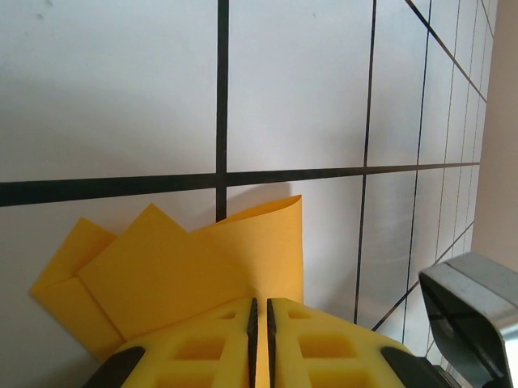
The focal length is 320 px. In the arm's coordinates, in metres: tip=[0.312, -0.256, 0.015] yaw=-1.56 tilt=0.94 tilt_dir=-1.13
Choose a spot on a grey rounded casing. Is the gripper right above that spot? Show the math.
Grey rounded casing: at (473, 310)
Where the gripper would land: (256, 310)
Gap right in the picture ≈ 0.047 m
Gap up in the picture ≈ -0.004 m
Picture right, in the arm's axes = (cos(yaw), sin(yaw)) = (cos(-1.56), sin(-1.56)) = (0.011, -1.000)
Picture up, in the arm's axes = (-sin(yaw), cos(yaw)) = (1.000, 0.011)
Move = gap right × picture right + gap up × picture up = 0.047 × (0.011, -1.000) + (-0.004) × (1.000, 0.011) = (-0.003, -0.047) m
Target = tip + move = (0.312, -0.256) + (-0.003, -0.047) = (0.309, -0.303) m
Distance to move = √((-0.003)² + (-0.047)²) = 0.047 m
Lined up (within 0.02 m)? 0.047 ≥ 0.02, so no
